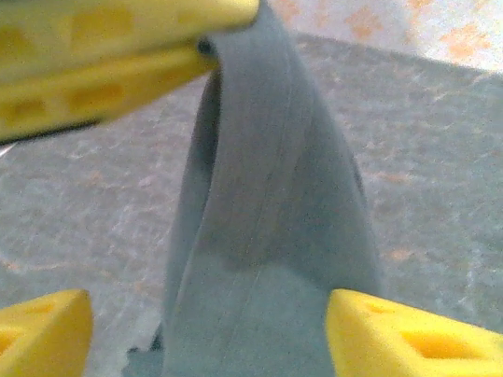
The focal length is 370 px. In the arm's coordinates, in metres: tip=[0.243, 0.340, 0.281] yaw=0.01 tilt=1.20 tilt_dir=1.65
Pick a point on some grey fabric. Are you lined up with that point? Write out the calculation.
Grey fabric: pixel (272, 232)
Spot straight below the gripper: (209, 306)
Gap right in the image ≈ 0.018 m
Gap up in the image ≈ 0.011 m
Image right, in the arm's axes = (cos(yaw), sin(yaw)) = (cos(0.01), sin(0.01)) = (1.000, 0.010)
Image up, in the arm's axes = (-sin(yaw), cos(yaw)) = (-0.010, 1.000)
Move = gap right × image right + gap up × image up = 0.018 × (1.000, 0.010) + 0.011 × (-0.010, 1.000) = (0.018, 0.011) m
Goal = tip + move = (0.243, 0.340) + (0.018, 0.011) = (0.261, 0.351) m
Distance to move = √(0.018² + 0.011²) = 0.021 m
Lined up (within 0.02 m)? 0.021 ≥ 0.02, so no
